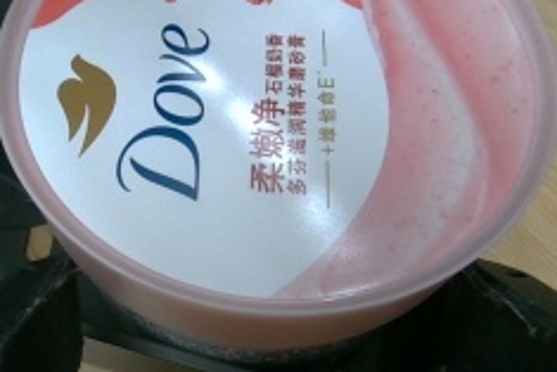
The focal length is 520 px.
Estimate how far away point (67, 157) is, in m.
0.07
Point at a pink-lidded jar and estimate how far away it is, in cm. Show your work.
Pixel: (278, 136)
Edge pixels: (15, 167), (546, 167)
Span in the image = 546 - 15 = 531 px
Actual span ≈ 7.3 cm
Depth = focal length × actual span / span in the image = 520 × 7.3 / 531 = 7.1 cm
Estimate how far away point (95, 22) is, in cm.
7.9
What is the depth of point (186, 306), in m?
0.07
